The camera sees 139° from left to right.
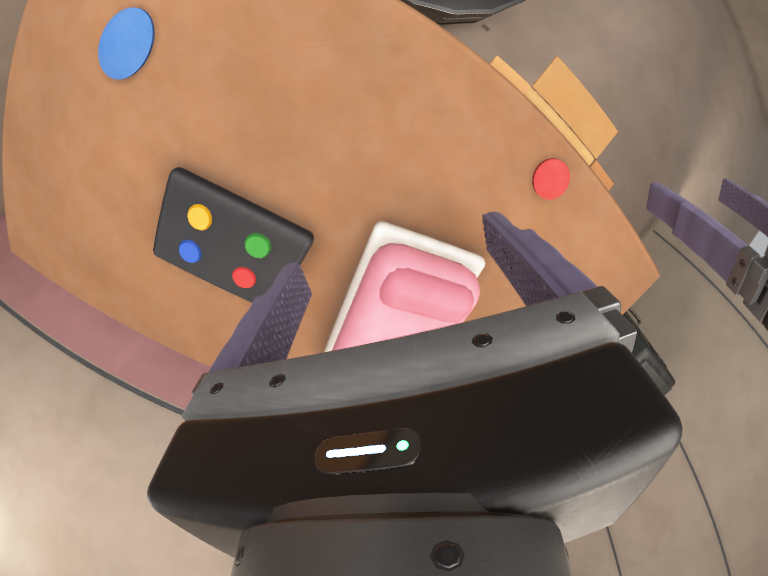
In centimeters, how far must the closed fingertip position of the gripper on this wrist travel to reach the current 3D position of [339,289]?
29.9

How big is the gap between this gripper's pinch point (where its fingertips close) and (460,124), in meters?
0.246

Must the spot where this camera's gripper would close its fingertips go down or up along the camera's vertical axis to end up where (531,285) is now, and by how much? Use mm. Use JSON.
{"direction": "down", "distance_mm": 18}

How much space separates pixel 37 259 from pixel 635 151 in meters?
2.124

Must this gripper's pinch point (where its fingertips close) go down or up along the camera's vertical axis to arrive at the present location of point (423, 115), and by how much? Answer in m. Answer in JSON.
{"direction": "up", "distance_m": 0.180}

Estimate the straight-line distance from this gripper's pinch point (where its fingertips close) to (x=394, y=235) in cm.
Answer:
22.1

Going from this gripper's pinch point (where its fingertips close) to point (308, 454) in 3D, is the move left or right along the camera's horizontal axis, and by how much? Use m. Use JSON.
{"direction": "left", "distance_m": 0.019}

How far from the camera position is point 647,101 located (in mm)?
908

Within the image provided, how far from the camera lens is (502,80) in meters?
0.300

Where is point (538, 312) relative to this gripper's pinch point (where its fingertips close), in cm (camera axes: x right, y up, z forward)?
(3.2, -2.5, -11.5)

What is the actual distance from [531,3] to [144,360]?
6.996 feet

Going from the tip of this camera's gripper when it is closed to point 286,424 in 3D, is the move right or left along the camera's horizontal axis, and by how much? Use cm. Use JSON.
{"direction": "left", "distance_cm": 2.5}

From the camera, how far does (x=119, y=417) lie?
34.29 inches

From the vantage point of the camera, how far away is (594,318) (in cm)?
6.1

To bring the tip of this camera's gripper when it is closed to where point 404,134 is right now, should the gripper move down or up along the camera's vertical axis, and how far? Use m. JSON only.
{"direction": "up", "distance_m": 0.161}

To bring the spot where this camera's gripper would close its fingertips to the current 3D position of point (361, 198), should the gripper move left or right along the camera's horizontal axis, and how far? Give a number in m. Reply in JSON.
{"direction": "left", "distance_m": 0.034}

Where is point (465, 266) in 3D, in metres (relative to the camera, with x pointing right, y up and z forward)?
(0.114, 0.030, 0.434)

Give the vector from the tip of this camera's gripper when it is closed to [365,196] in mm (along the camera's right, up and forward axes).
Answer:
(-28, 96, 203)

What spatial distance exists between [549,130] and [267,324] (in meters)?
0.399

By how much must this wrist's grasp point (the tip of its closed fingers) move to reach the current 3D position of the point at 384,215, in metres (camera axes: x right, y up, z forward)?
(-0.004, 0.075, 0.220)
